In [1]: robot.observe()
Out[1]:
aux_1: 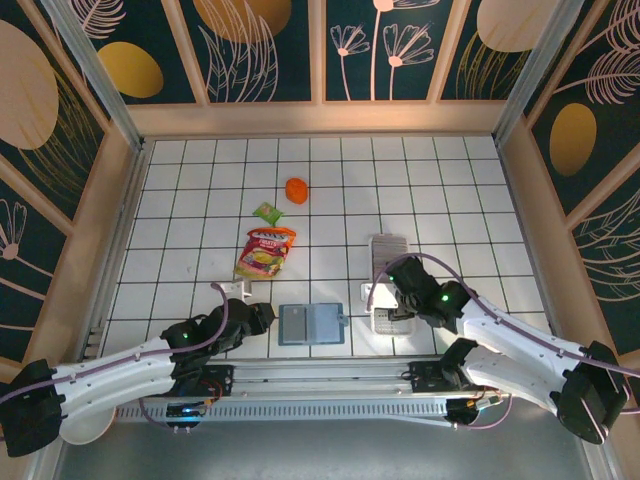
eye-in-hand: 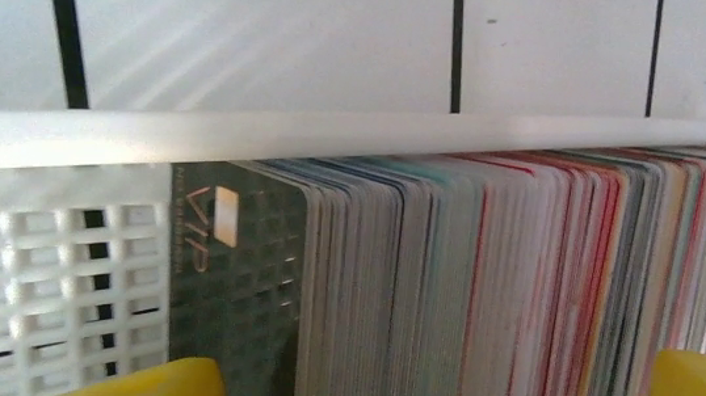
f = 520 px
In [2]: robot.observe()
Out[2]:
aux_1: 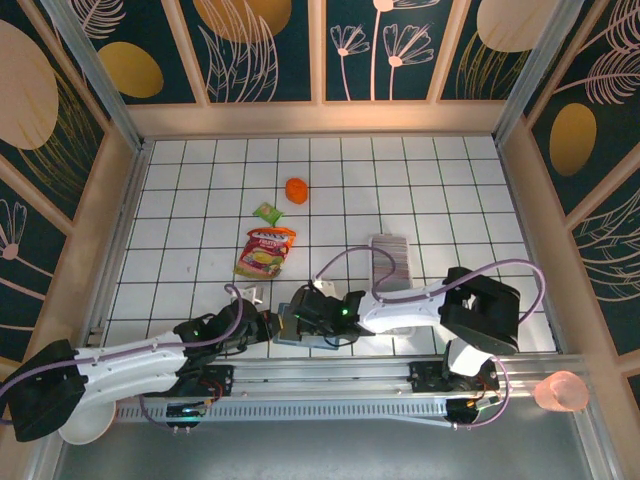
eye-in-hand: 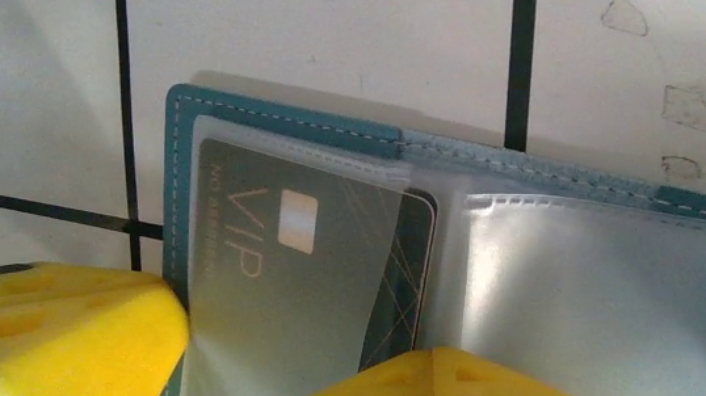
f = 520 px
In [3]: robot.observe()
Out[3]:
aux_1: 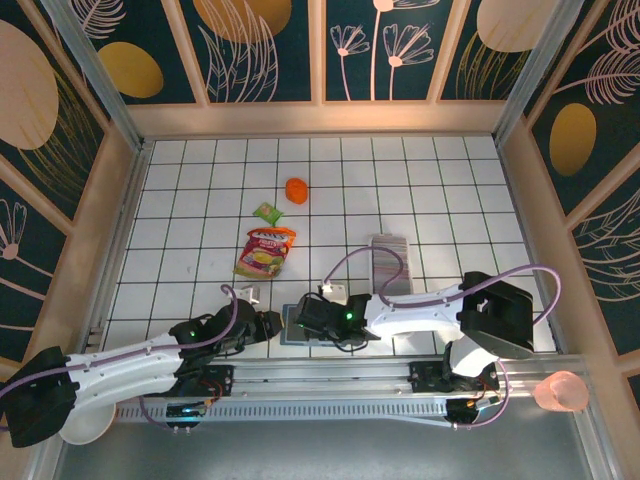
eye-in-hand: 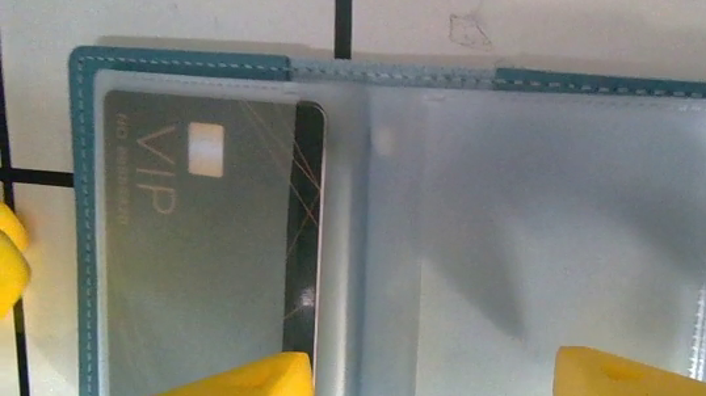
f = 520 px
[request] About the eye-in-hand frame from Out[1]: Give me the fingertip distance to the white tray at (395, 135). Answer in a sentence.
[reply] The gap from the gripper tips to the white tray at (395, 135) is around 5.4 centimeters.
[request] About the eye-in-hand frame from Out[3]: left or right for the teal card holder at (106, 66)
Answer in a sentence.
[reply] Horizontally, the teal card holder at (106, 66) is offset from the gripper to the left.
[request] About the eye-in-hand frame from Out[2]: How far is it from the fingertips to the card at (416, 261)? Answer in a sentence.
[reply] The distance separating the card at (416, 261) from the fingertips is 2.2 centimeters.
